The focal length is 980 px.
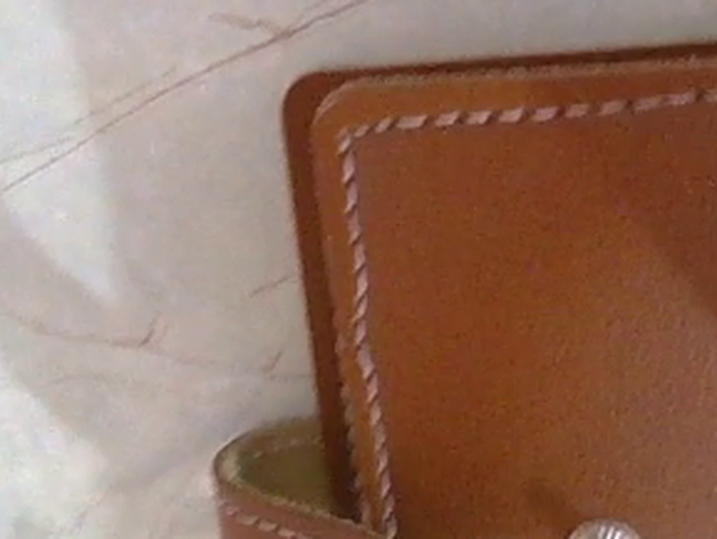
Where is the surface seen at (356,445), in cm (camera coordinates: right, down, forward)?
(0.0, 1.9, 10.5)

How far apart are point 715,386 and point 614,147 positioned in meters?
0.027

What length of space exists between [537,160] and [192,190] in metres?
0.040

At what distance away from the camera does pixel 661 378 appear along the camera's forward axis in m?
0.097

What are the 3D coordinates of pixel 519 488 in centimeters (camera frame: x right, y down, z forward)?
(1.7, 2.3, 10.2)

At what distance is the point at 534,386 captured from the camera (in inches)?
3.89

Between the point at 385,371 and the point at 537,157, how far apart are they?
27mm

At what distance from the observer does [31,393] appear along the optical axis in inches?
4.69

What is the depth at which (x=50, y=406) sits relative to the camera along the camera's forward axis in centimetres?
12.0

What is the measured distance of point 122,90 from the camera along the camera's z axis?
10.7cm

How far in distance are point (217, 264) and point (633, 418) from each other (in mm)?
49

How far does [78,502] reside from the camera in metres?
0.124

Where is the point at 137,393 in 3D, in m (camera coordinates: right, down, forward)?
(-0.026, 0.015, 0.119)

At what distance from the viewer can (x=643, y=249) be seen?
9.3 cm

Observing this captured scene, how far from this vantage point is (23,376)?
0.389ft

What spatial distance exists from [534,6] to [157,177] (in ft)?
0.149

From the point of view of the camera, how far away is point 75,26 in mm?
105

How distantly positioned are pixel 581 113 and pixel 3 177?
2.50 inches
